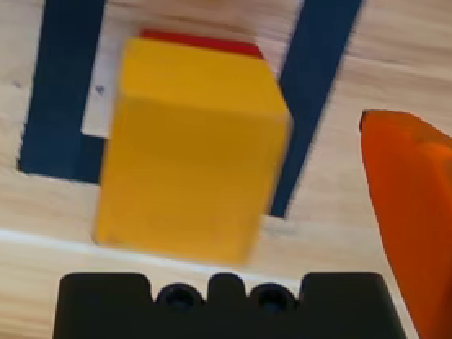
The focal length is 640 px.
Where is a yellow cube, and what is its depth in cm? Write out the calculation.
Pixel: (203, 118)
Edges: (110, 138), (279, 167)
Size in pixels = sqrt((279 - 110)^2 + (167 - 138)^2) = 171 px
True size: about 3.8 cm
Distance from the camera = focal length * true size / size in pixels = 640 * 3.8 / 171 = 14.2 cm
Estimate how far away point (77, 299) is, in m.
0.079
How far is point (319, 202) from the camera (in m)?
0.240
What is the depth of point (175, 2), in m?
0.210
